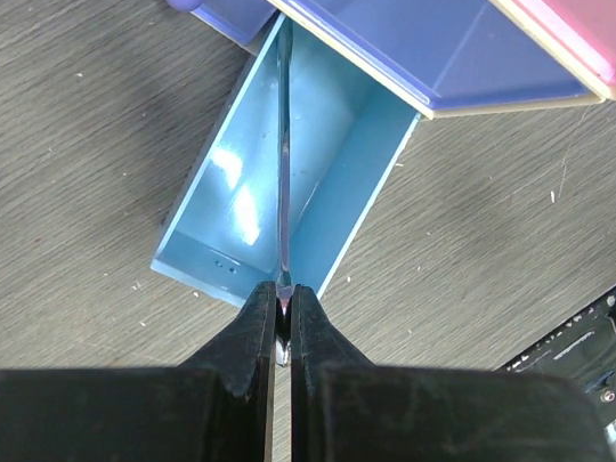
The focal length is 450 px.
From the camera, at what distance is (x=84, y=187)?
23.0cm

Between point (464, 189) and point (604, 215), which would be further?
point (604, 215)

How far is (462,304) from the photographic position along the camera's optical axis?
31.4 centimetres

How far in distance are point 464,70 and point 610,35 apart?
0.052m

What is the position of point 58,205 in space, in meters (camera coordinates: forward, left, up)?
(0.228, 0.131, 0.013)

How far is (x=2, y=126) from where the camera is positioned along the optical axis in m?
0.214

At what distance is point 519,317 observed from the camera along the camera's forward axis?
0.332 m

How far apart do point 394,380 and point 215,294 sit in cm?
15.5

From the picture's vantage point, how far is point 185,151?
242 mm

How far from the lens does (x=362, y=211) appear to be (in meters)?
0.199

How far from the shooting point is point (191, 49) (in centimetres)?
23.4

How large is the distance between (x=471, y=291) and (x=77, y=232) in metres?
0.255

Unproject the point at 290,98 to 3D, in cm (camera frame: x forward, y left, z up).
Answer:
(22.9, 0.9, 6.7)

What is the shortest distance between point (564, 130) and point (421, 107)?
0.589 ft

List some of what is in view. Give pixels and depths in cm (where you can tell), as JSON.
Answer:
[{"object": "light-blue drawer", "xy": [207, 213], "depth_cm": 24.8}, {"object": "pink drawer", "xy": [593, 14], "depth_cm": 9.8}, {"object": "blue drawer", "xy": [423, 37]}, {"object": "silver spanner", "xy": [284, 138]}]

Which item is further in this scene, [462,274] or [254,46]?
[462,274]

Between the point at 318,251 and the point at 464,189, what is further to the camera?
the point at 464,189

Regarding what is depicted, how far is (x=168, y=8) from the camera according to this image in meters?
0.227
